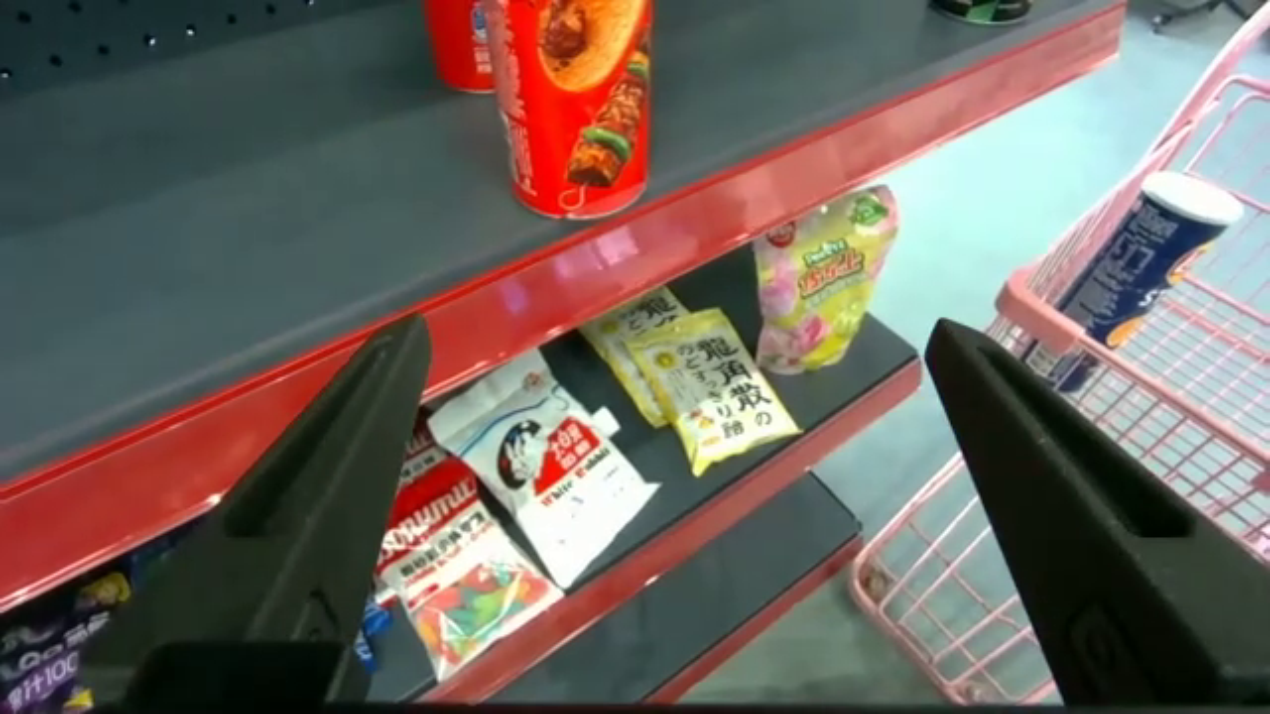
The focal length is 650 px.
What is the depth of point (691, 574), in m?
1.013
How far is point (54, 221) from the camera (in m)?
0.308
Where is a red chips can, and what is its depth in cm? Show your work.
Position in the image: (576, 100)
Opposite edges: (501, 110), (649, 110)
Apparent size = 649 - 501 = 148 px
True size ≈ 6.2 cm
Distance from the camera = focal length · true size / apparent size = 650 · 6.2 / 148 = 27.2 cm
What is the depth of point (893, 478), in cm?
124.5
